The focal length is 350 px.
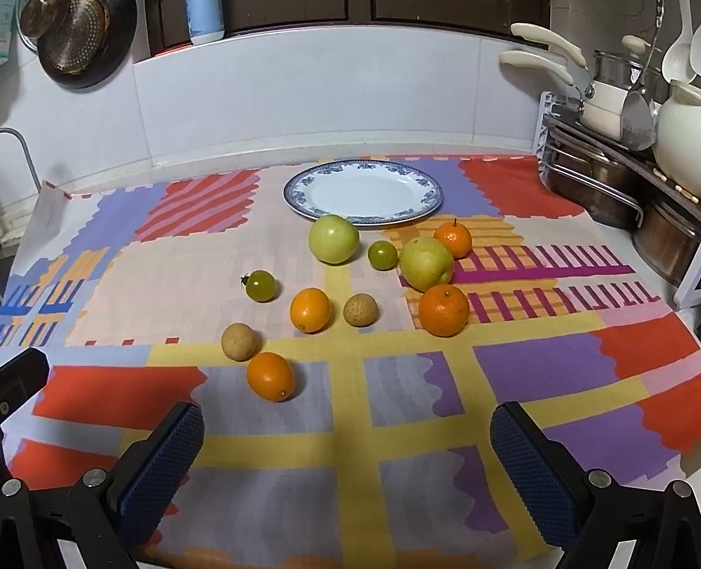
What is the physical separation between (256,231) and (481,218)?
0.289 meters

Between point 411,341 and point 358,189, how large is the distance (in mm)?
290

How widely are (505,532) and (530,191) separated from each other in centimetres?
51.0

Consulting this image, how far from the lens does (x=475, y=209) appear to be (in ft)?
1.489

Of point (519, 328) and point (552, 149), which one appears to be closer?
point (519, 328)

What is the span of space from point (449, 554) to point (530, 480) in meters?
0.114

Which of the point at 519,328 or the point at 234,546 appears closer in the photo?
the point at 234,546

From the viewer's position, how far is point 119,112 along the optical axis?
1.542 ft

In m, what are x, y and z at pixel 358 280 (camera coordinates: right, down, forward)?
(0.008, -0.004, 0.334)

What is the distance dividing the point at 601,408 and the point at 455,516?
5.81 inches

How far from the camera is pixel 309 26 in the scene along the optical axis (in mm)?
462

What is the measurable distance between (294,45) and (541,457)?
0.584 meters

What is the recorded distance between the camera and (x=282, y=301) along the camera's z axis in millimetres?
312

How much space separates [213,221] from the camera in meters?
0.441

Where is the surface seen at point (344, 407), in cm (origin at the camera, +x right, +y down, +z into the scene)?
(-0.4, 8.3, 22.5)

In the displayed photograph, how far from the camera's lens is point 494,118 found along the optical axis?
1.784ft

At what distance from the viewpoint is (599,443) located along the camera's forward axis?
181mm

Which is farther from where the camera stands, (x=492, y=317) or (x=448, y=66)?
(x=448, y=66)

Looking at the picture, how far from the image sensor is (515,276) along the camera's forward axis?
0.336m

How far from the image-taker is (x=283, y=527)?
0.158 metres

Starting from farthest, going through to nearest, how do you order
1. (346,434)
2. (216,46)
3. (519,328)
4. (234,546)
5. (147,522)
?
1. (216,46)
2. (519,328)
3. (346,434)
4. (234,546)
5. (147,522)

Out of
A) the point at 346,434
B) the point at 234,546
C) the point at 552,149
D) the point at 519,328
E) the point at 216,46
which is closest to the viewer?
the point at 234,546

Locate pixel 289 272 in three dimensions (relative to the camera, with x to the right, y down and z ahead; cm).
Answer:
(-6.1, -1.2, 34.5)
